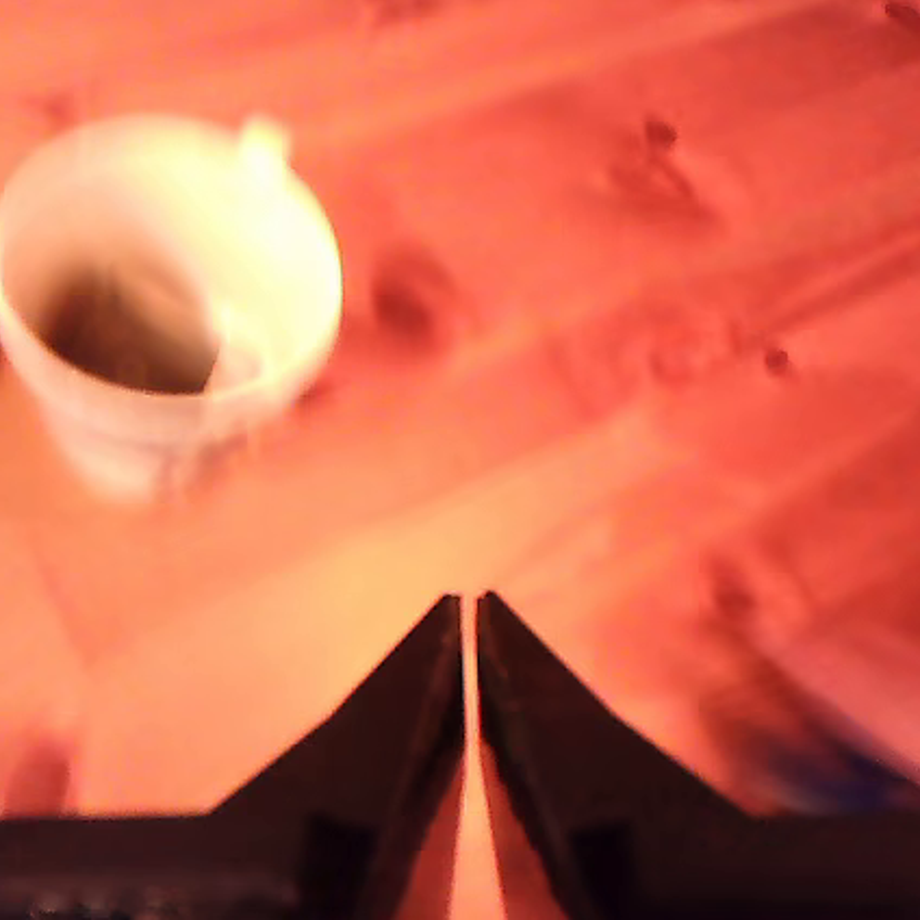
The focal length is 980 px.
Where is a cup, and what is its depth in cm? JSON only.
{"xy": [163, 246], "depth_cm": 28.5}
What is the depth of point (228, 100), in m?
0.36
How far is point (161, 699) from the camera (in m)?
0.27
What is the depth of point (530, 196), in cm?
38.1
